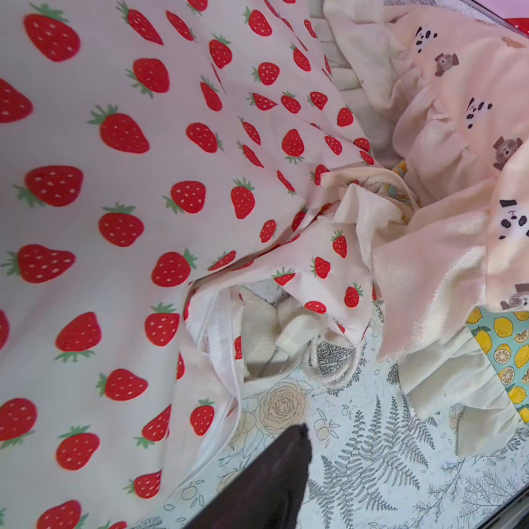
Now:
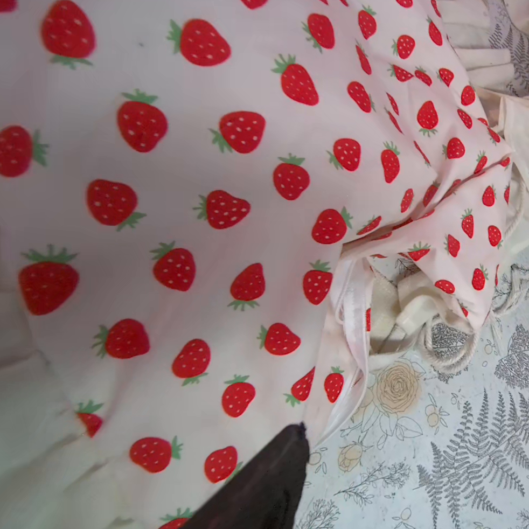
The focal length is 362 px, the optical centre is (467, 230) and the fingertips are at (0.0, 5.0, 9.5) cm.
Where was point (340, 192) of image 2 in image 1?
[181, 234]
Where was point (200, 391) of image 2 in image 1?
[25, 451]
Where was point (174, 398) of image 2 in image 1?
out of view
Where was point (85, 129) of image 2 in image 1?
out of view
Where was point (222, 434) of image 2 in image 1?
[59, 490]
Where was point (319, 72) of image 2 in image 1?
[149, 119]
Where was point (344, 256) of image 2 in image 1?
[199, 291]
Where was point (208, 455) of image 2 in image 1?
[41, 514]
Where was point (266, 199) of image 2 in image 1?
[93, 248]
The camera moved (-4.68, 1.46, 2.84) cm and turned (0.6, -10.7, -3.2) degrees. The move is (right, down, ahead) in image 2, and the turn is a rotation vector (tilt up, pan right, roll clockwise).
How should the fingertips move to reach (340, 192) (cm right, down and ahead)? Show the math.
Match in image 1: (181, 234)
Lens distortion: small
With the camera's turn undone = (181, 234) rotated by (-0.6, 10.7, 3.2) degrees = (278, 225)
Shift in x = 278 - 340 = -62 px
Pixels from centre = 278 - 467 = -189 px
Depth = (focal length · move right - pixels from centre · move ahead) / shift = (362 · (-4.68) - (-189) · 2.84) / (-62) = (-1694.16 - (-536.76)) / (-62) = -1157.4 / (-62) = 18.7 cm
Right of the camera = (x - centre x) · depth / focal length = (340 - 467) · 18.7 / 362 = -6.6 cm
Down from the camera = (y - centre y) · depth / focal length = (192 - 230) · 18.7 / 362 = -2.0 cm
From the fingertips = (right, down, depth) - fingertips = (-6.6, -2.0, 18.7) - (0.0, 5.0, 9.5) = (-6.6, -7.0, 9.2) cm
If I closed now, would that point be between the fingertips? no
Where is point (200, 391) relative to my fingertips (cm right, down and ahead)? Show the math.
Match in image 1: (25, 451)
Lens distortion: small
With the camera's turn undone = (25, 451) rotated by (-0.6, 10.7, 3.2) degrees = (153, 398)
Shift in x = 153 - 200 = -47 px
Pixels from centre = 153 - 467 = -314 px
Depth = (focal length · move right - pixels from centre · move ahead) / shift = (362 · (-4.68) - (-314) · 2.84) / (-47) = (-1694.16 - (-891.76)) / (-47) = -802.4 / (-47) = 17.1 cm
Right of the camera ≈ -12.7 cm
Down from the camera ≈ 7.1 cm
From the fingertips = (right, down, depth) - fingertips = (-12.7, 7.1, 17.1) - (0.0, 5.0, 9.5) = (-12.7, 2.1, 7.6) cm
If I closed now, would that point be between the fingertips? no
